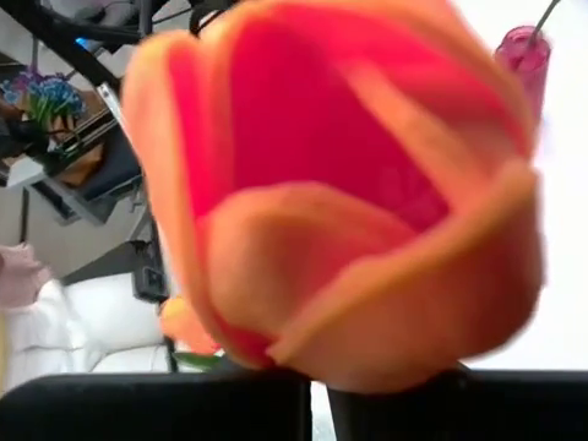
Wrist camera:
Depth-wise, which is further back, the spot at pixel <101, 114> or the spot at pixel <359, 386>?
Answer:
That's the spot at pixel <101, 114>.
I wonder if the spot at pixel <93, 232> is further away from the camera than the spot at pixel <21, 195>. Write 1 for yes and 0 for no.
Answer:
0
Quick one: the spot at pixel <576, 157> nearer the lens than the spot at pixel <83, 365>? Write 1 for yes and 0 for no.
Answer:
1
Where along the depth axis is the spot at pixel <64, 262>, counting from the camera?
Answer:
206.8 cm from the camera.
